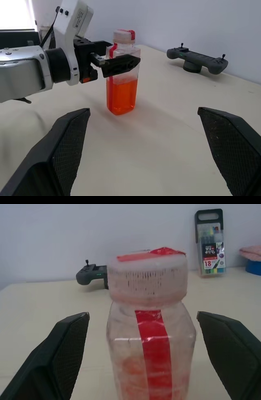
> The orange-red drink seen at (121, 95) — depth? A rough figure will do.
315 mm
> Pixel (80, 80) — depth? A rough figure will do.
263 mm
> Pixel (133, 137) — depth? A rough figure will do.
278 mm
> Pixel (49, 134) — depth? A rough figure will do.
68 mm
